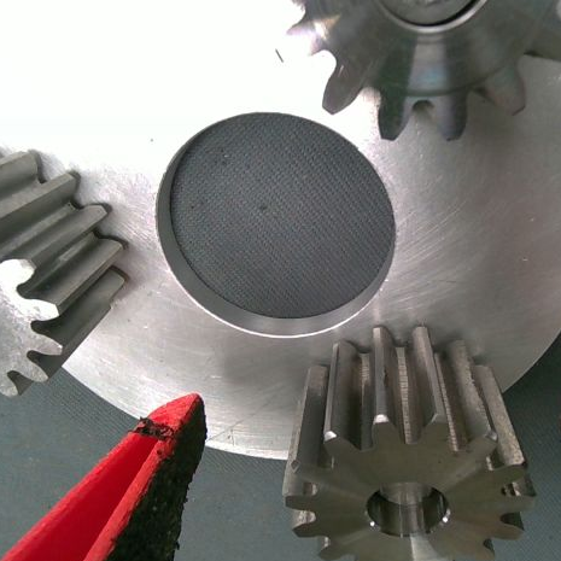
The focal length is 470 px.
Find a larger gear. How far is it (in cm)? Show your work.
Location: (407, 463)
Opposite edges: (285, 498), (508, 416)
Size in the image = √((508 − 285)² + (498 − 416)²) = 238 px
Real size ≈ 4.6 cm
Depth = focal length × real size ÷ size in the image = 470 × 4.6 ÷ 238 = 9.1 cm
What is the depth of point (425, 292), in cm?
10.2
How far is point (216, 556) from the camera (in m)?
0.159
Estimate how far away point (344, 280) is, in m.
0.107
